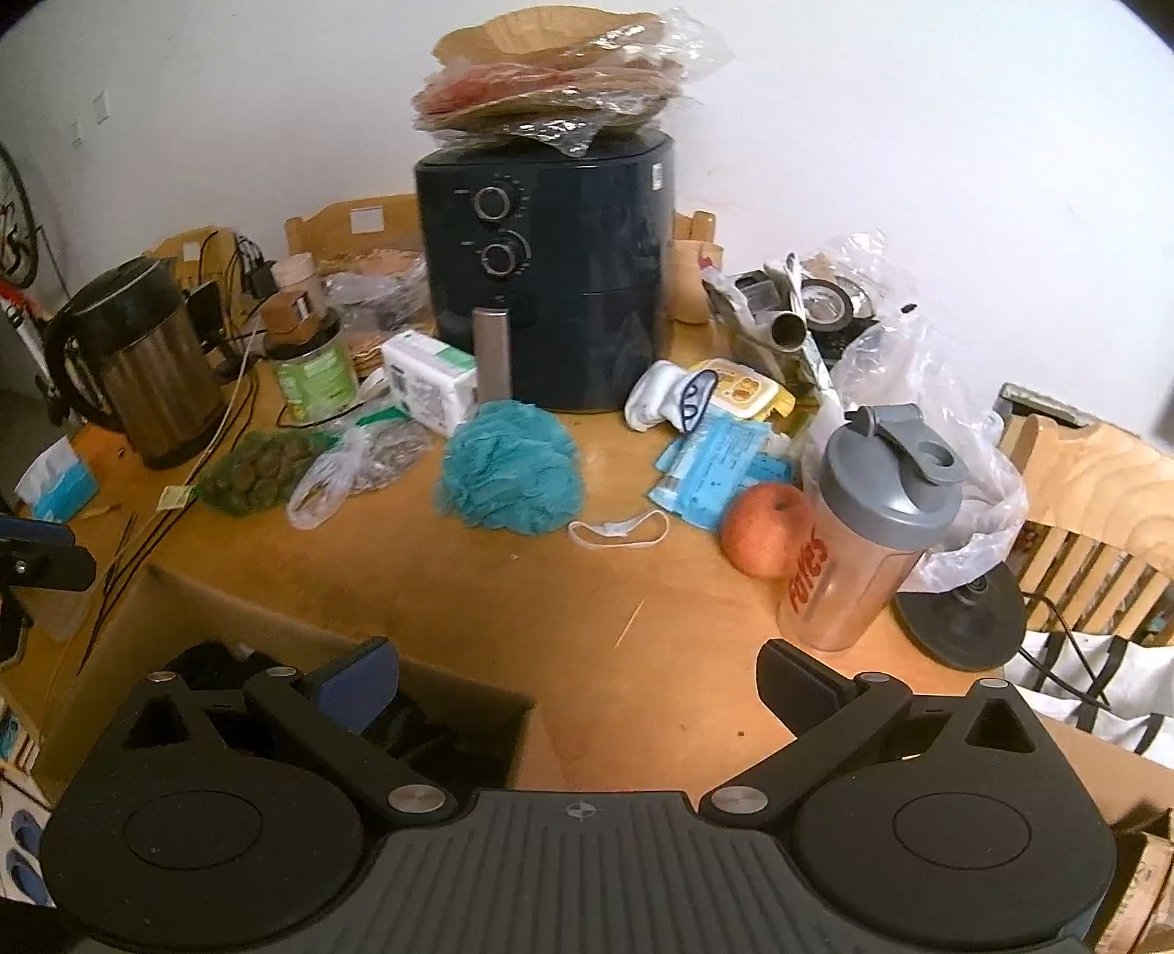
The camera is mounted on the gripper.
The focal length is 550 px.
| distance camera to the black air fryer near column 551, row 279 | 472 millimeters |
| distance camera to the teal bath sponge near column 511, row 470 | 427 millimeters |
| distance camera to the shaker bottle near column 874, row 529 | 271 millimeters |
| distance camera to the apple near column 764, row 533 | 411 millimeters |
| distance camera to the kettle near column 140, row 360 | 493 millimeters |
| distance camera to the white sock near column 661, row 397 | 530 millimeters |
